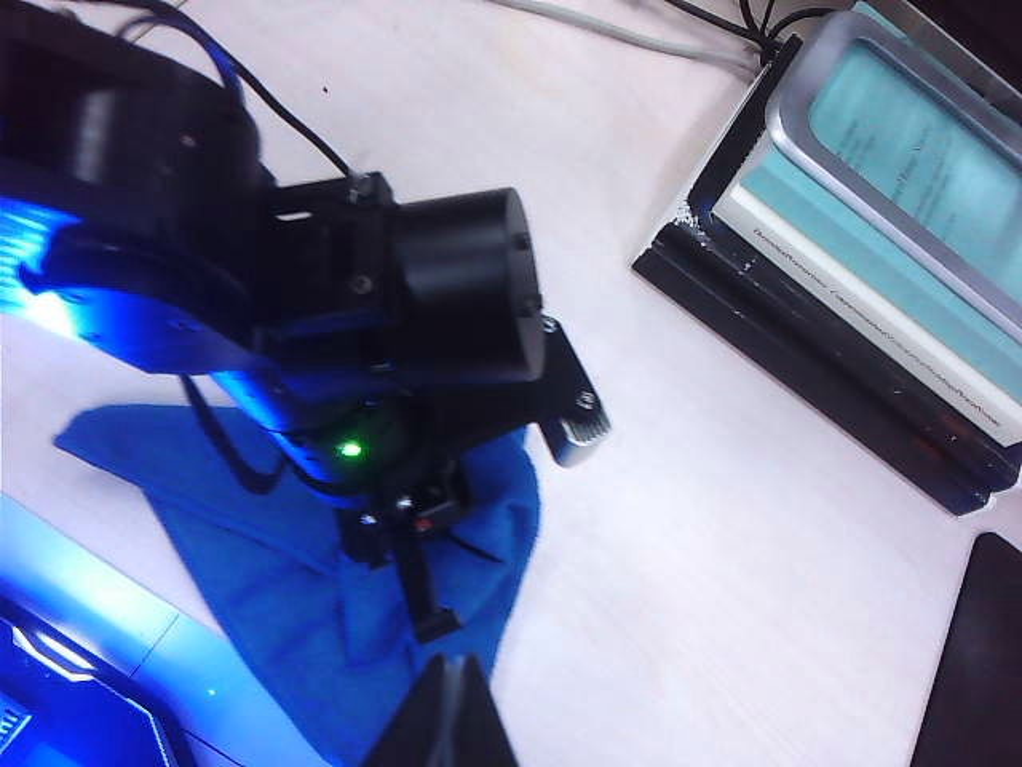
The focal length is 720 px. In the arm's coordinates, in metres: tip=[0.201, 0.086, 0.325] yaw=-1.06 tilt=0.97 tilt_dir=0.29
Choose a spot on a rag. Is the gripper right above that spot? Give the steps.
Rag: at (257, 577)
Where the gripper would land: (320, 668)
Offset right in the image ≈ -0.035 m
Offset up in the image ≈ 0.040 m
Image right, in the arm's axes = (cos(yaw), sin(yaw)) = (cos(-1.06), sin(-1.06)) = (0.489, -0.872)
Image up, in the arm's axes = (-sin(yaw), cos(yaw)) = (0.872, 0.489)
Move = offset right * image right + offset up * image up = -0.035 * (0.489, -0.872) + 0.040 * (0.872, 0.489) = (0.018, 0.050) m
New position = tip + move = (0.201, 0.086) + (0.018, 0.050) = (0.219, 0.136) m
Distance to move = sqrt(0.018^2 + 0.050^2) = 0.053 m
Lined up (within 0.02 m)? 0.053 >= 0.02, so no
